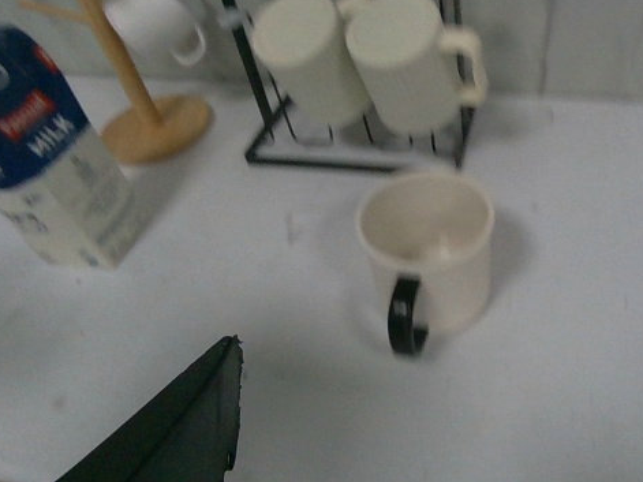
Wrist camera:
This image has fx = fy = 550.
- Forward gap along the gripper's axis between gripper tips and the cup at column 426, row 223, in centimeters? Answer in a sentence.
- The approach depth from the fingertips to the cup at column 426, row 223 is about 31.1 centimeters.
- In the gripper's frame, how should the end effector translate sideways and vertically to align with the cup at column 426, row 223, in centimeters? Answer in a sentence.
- In the end effector's frame, pointing the fingers straight at the cup at column 426, row 223 calls for a shift of 1.4 centimeters right and 16.0 centimeters down.
